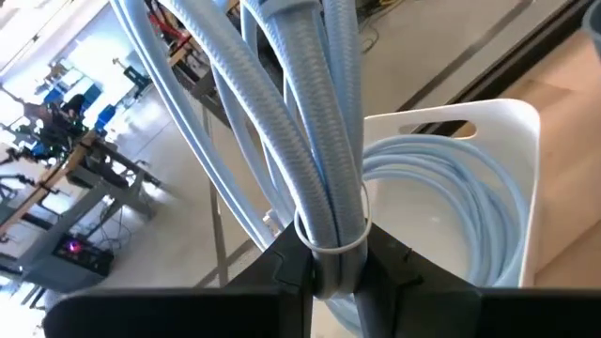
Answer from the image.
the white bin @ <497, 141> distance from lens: 0.21 metres
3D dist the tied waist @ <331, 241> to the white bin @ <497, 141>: 0.18 metres
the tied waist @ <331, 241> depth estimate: 0.08 metres
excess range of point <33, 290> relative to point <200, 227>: 0.80 metres
